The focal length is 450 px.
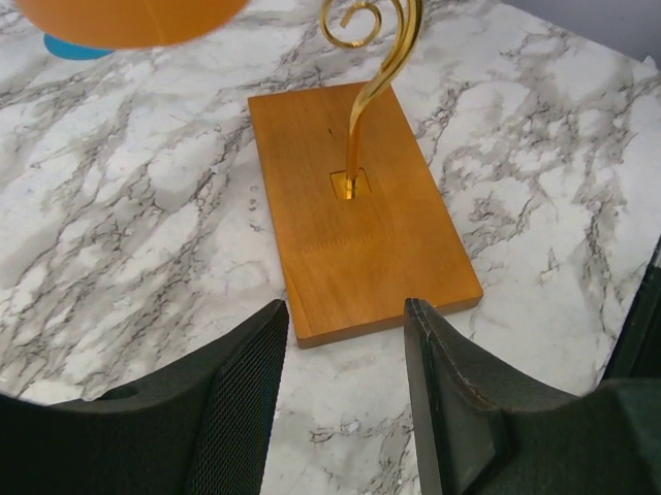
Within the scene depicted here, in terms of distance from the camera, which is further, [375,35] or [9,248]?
[375,35]

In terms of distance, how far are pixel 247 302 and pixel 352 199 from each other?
10.1 centimetres

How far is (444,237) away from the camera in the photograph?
30.0cm

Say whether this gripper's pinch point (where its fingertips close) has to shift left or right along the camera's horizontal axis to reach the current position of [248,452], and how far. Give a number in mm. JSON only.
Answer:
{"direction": "left", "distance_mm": 23}

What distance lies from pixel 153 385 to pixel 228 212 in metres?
0.26

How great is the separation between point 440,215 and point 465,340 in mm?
217

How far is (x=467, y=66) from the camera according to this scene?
429mm

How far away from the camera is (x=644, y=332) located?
279mm

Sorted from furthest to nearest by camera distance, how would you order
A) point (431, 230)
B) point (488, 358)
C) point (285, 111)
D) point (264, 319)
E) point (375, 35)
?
point (375, 35), point (285, 111), point (431, 230), point (264, 319), point (488, 358)

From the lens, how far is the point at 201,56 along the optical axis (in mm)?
428

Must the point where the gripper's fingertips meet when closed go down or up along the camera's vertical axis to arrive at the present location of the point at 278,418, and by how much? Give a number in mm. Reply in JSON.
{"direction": "down", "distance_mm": 78}

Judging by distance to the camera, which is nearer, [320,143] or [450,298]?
[450,298]

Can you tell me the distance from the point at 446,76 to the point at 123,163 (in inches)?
11.58

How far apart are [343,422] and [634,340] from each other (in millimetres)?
198

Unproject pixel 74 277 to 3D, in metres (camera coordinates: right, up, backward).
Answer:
(-0.167, -0.020, -0.306)

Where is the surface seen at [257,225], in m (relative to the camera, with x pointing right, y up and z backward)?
(-0.052, 0.016, -0.329)

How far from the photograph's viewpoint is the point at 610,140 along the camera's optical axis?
0.38m

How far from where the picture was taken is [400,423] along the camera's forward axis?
256mm

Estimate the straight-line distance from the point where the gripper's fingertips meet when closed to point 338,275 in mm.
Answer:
137

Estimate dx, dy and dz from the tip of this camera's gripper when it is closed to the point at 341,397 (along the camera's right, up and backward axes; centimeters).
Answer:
(0.2, -6.9, -11.6)

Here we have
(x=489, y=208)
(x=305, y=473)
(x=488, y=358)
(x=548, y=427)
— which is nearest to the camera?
(x=548, y=427)

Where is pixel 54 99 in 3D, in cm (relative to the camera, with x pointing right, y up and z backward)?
(-23.2, 12.5, -39.5)

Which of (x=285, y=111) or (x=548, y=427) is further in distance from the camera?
(x=285, y=111)

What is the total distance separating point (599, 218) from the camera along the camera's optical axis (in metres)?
0.33

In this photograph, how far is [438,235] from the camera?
0.30 m

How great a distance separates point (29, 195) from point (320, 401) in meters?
0.26

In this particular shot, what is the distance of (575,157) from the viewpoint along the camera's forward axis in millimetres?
368
